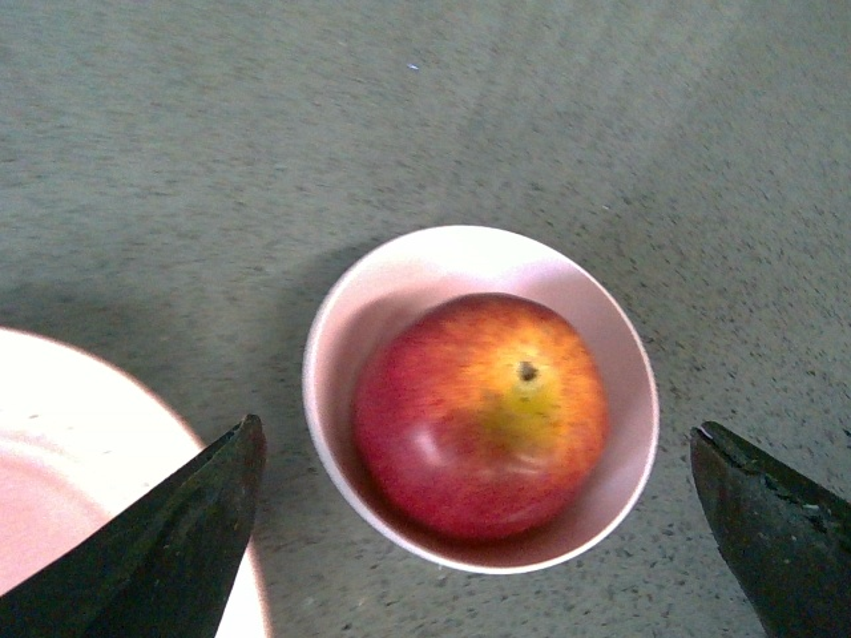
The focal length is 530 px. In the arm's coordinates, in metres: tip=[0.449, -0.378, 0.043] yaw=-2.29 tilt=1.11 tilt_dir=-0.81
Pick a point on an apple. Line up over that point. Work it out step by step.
Apple: at (479, 414)
Going straight down, the gripper lands at: (415, 509)
Gap right in the image ≈ 0.012 m
Gap up in the image ≈ 0.020 m
Image right, in the arm's axes = (cos(yaw), sin(yaw)) = (cos(-2.29), sin(-2.29)) = (-0.659, -0.752)
Image up, in the arm's axes = (-sin(yaw), cos(yaw)) = (0.752, -0.659)
Move = gap right × image right + gap up × image up = 0.012 × (-0.659, -0.752) + 0.020 × (0.752, -0.659) = (0.007, -0.022) m
New position = tip + move = (0.449, -0.378) + (0.007, -0.022) = (0.456, -0.400) m
Length of the move = √(0.007² + (-0.022)²) = 0.023 m
Already lined up (within 0.02 m)? 0.023 ≥ 0.02, so no
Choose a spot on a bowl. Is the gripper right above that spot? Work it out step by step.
Bowl: at (366, 313)
Going straight down, the gripper lands at: (415, 509)
Gap right in the image ≈ -0.017 m
Gap up in the image ≈ 0.068 m
Image right, in the arm's axes = (cos(yaw), sin(yaw)) = (cos(-2.29), sin(-2.29)) = (-0.659, -0.752)
Image up, in the arm's axes = (-sin(yaw), cos(yaw)) = (0.752, -0.659)
Move = gap right × image right + gap up × image up = -0.017 × (-0.659, -0.752) + 0.068 × (0.752, -0.659) = (0.062, -0.032) m
New position = tip + move = (0.449, -0.378) + (0.062, -0.032) = (0.511, -0.410) m
Length of the move = √(0.062² + (-0.032)²) = 0.070 m
Lined up (within 0.02 m)? 0.070 ≥ 0.02, so no
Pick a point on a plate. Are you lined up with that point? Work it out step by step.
Plate: at (40, 431)
Going straight down, the gripper lands at: (415, 509)
Gap right in the image ≈ -0.119 m
Gap up in the image ≈ 0.026 m
Image right, in the arm's axes = (cos(yaw), sin(yaw)) = (cos(-2.29), sin(-2.29)) = (-0.659, -0.752)
Image up, in the arm's axes = (-sin(yaw), cos(yaw)) = (0.752, -0.659)
Move = gap right × image right + gap up × image up = -0.119 × (-0.659, -0.752) + 0.026 × (0.752, -0.659) = (0.098, 0.072) m
New position = tip + move = (0.449, -0.378) + (0.098, 0.072) = (0.547, -0.306) m
Length of the move = √(0.098² + 0.072²) = 0.122 m
Lined up (within 0.02 m)? 0.122 ≥ 0.02, so no
